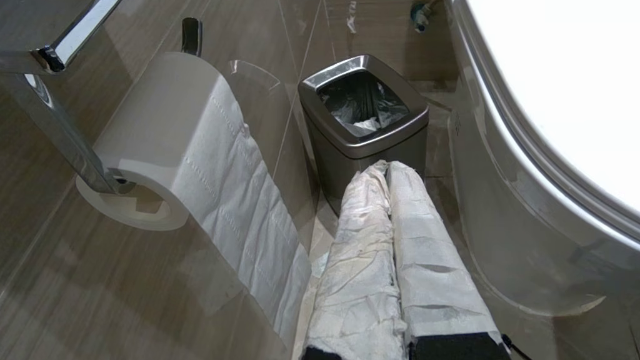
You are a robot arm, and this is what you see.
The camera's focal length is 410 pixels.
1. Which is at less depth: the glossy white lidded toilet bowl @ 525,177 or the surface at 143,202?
The surface at 143,202
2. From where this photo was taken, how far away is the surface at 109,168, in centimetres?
About 21.5 centimetres
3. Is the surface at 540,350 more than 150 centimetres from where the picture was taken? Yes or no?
No
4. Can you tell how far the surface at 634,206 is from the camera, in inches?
About 13.1 inches
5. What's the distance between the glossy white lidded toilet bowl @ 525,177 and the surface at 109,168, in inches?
About 15.6 inches
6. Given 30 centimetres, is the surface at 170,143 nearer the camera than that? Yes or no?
Yes
